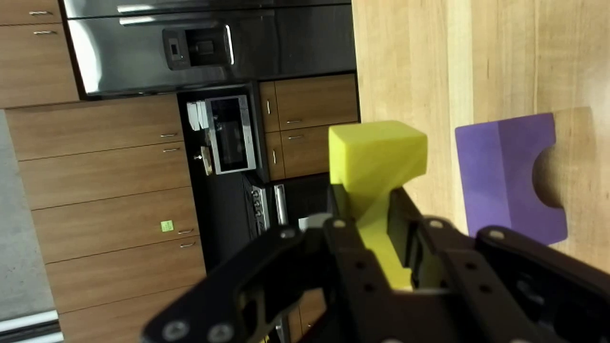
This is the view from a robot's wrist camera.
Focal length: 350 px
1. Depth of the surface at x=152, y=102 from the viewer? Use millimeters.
Close to 2464 millimeters.
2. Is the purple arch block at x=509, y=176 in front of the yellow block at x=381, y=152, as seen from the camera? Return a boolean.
False
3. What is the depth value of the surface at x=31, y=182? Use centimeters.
233.9 centimeters.
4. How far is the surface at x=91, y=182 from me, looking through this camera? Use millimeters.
Its depth is about 2442 millimeters.
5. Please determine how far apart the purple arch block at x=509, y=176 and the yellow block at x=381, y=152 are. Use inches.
That's roughly 3.7 inches.
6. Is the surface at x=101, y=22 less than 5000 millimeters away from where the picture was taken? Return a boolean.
True
